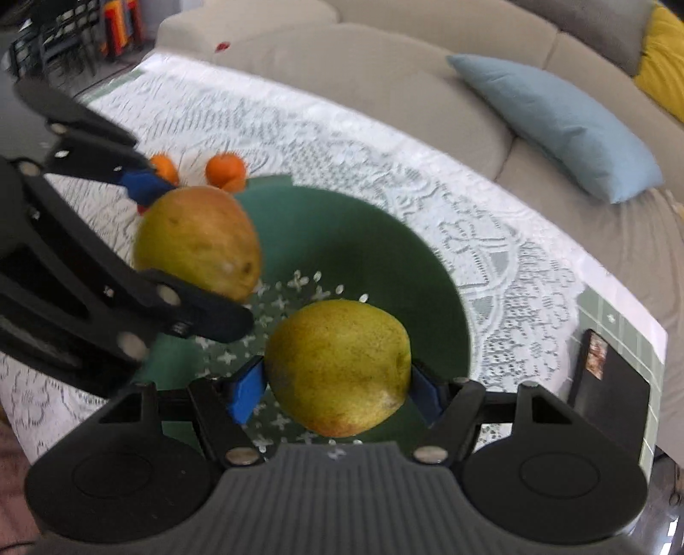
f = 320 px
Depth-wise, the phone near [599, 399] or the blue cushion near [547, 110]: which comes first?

The phone

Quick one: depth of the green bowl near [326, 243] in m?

Approximately 0.235 m

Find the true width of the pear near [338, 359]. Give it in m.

Approximately 0.059 m

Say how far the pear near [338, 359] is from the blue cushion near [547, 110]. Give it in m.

Approximately 0.572 m

